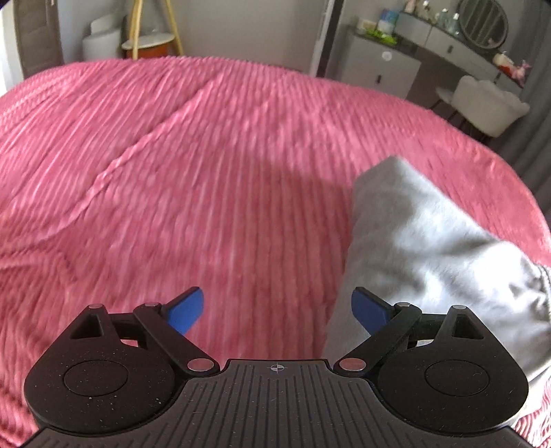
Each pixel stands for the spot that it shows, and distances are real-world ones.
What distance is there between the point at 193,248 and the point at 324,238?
12.4 cm

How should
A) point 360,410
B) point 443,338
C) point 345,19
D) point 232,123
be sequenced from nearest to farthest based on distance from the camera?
point 360,410 < point 443,338 < point 232,123 < point 345,19

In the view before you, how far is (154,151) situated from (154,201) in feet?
0.286

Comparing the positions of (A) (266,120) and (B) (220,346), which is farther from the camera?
(A) (266,120)

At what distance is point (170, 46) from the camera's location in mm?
1316

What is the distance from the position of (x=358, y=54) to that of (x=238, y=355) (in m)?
1.392

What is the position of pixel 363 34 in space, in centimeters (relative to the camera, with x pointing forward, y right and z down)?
(101.7, 45.4, -103.5)

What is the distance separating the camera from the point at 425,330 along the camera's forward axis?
84mm

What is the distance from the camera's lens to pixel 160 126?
318mm

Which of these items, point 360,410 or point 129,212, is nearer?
point 360,410

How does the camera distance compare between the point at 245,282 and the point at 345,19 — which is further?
the point at 345,19

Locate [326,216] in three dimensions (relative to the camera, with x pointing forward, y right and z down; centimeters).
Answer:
(26.5, 5.1, -1.6)

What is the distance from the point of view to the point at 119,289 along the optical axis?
185 millimetres

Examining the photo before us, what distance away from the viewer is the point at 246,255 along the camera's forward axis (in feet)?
0.740

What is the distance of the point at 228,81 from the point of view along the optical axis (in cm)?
41.4

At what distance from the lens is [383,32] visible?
1071 millimetres

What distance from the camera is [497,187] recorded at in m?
0.383

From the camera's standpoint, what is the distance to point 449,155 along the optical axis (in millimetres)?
404

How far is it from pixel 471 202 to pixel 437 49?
47.47 inches

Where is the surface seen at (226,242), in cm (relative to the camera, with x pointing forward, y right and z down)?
(23.0, -4.5, 1.0)

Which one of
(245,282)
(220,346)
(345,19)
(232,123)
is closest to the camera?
(220,346)

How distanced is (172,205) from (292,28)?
1.645 m

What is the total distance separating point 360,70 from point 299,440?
4.789ft
